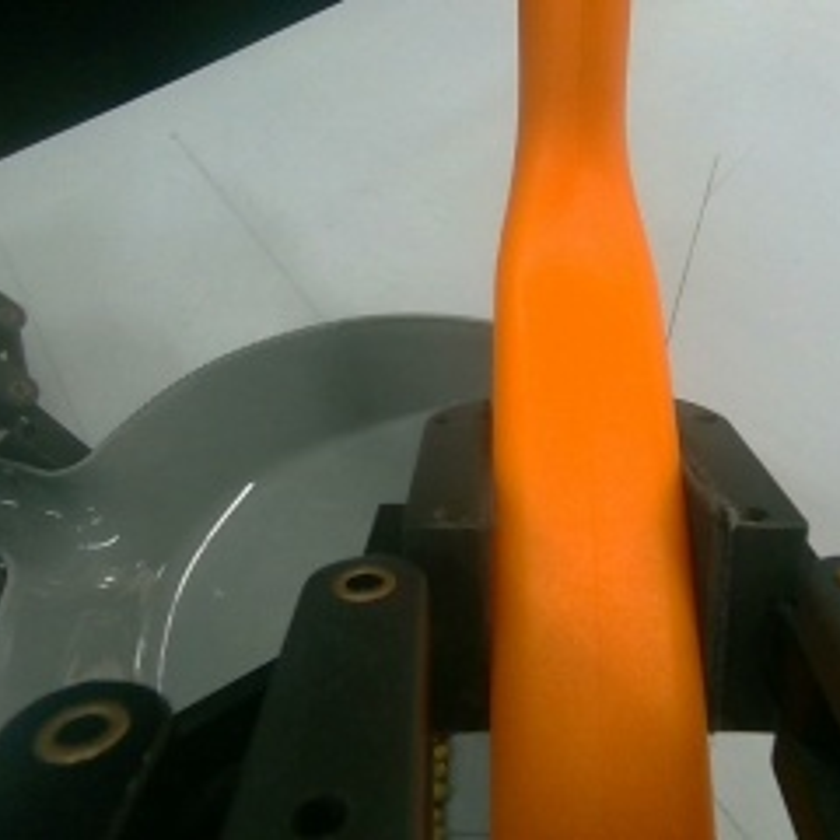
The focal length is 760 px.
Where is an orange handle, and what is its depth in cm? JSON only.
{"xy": [600, 691], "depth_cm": 7.6}
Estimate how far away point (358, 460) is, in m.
0.240
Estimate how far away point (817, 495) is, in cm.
20.8
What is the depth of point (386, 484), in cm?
23.3
